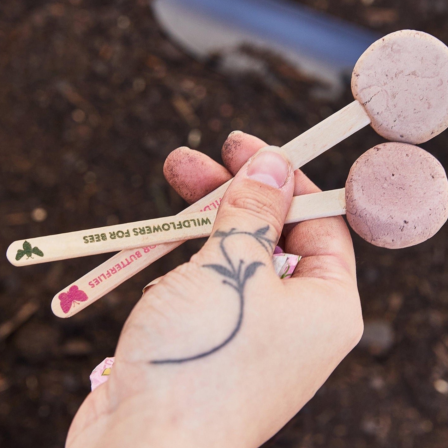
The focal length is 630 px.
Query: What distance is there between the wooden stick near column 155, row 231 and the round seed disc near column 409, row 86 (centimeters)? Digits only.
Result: 10.6
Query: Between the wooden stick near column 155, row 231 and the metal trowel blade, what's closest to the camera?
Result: wooden stick
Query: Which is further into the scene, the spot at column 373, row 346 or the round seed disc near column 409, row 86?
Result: spot at column 373, row 346
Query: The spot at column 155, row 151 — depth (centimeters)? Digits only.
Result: 33.2
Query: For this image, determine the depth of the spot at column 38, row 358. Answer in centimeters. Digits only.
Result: 31.4
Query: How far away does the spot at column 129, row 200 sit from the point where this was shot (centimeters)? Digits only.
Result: 33.0
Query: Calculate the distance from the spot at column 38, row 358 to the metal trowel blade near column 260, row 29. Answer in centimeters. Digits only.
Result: 20.4
